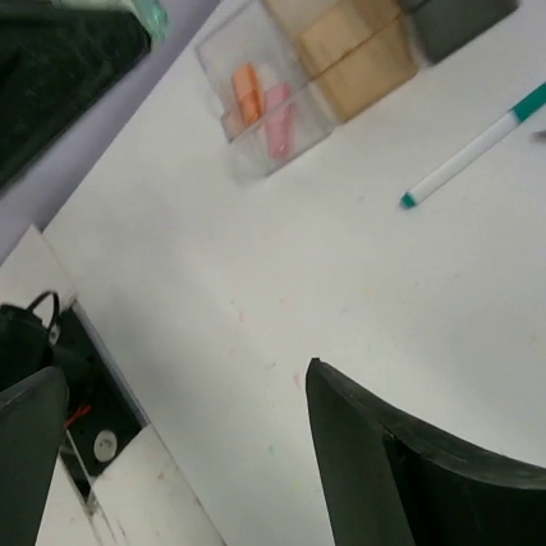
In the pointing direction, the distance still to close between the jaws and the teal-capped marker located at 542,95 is 256 millimeters.
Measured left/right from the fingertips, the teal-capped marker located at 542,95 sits 242 millimeters right.
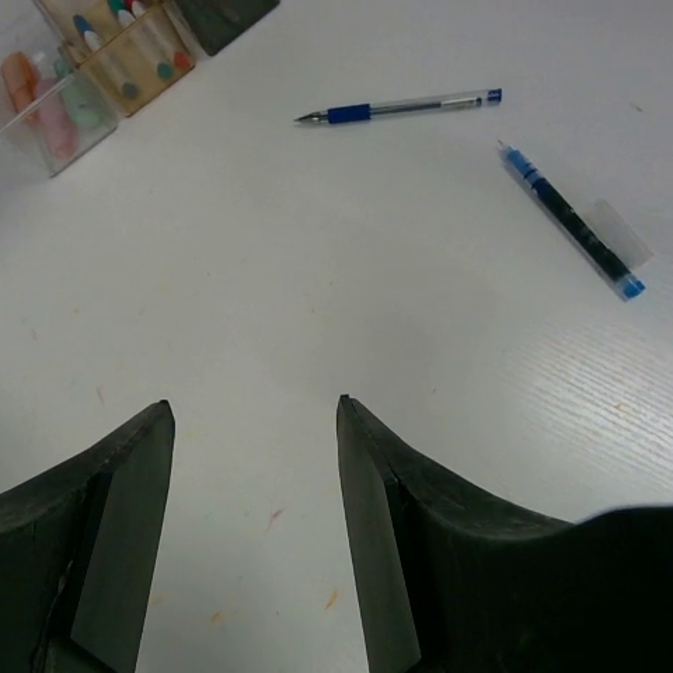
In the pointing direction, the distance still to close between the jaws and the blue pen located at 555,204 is 180 millimeters.
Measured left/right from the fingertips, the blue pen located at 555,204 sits 167 millimeters right.
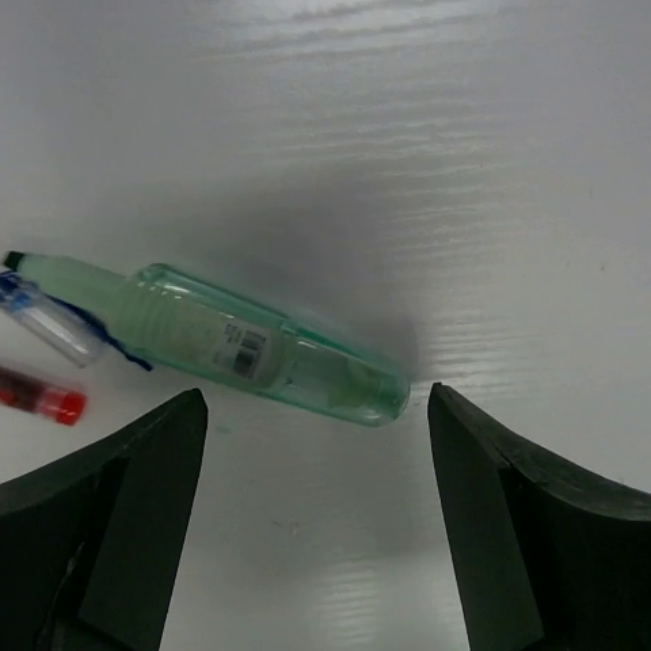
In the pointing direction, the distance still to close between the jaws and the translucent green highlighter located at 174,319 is 18 millimeters.
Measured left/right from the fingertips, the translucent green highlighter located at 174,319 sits 40 millimeters left.
